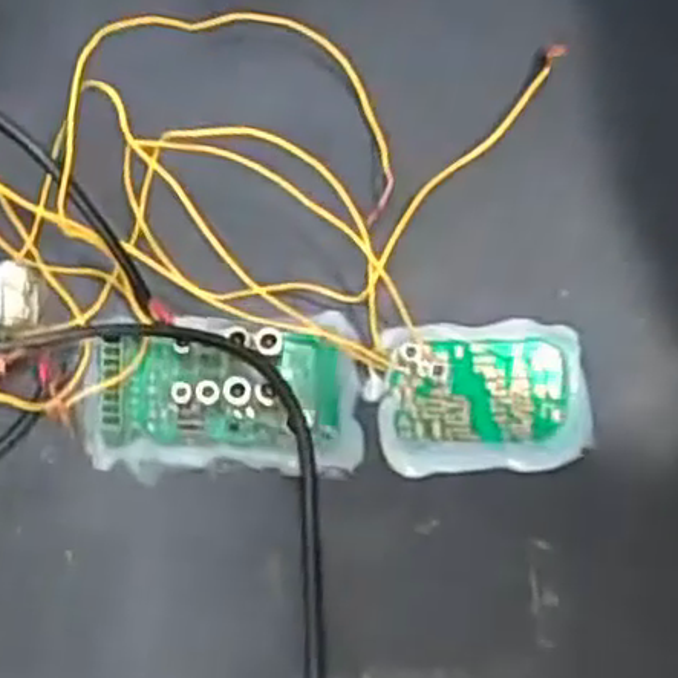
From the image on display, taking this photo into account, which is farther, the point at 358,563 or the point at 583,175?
the point at 583,175

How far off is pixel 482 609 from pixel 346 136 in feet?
0.568

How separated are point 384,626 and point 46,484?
12.1 centimetres

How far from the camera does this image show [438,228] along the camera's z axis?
0.375m

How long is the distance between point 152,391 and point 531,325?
129mm

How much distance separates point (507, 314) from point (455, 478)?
59 mm

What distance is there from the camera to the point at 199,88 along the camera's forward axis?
37.4cm

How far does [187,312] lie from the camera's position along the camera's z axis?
1.160 feet

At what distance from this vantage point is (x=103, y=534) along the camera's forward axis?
0.339 metres

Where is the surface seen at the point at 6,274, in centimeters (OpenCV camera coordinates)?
(-10.8, -2.1, 33.6)

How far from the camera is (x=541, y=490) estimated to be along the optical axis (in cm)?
35.2

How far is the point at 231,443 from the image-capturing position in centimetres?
34.6

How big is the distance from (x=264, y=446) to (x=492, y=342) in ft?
0.275

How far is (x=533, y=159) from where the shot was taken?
0.386 m

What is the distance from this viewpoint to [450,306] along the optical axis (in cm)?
36.6

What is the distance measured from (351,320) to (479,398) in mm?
50

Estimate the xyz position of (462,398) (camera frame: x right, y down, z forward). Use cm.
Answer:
(4.0, 2.0, 35.4)

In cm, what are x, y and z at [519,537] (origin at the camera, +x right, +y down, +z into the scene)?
(5.8, 6.5, 34.9)

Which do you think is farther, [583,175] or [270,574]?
[583,175]

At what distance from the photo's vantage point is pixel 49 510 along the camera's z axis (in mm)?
340

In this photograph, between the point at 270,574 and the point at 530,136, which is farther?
the point at 530,136
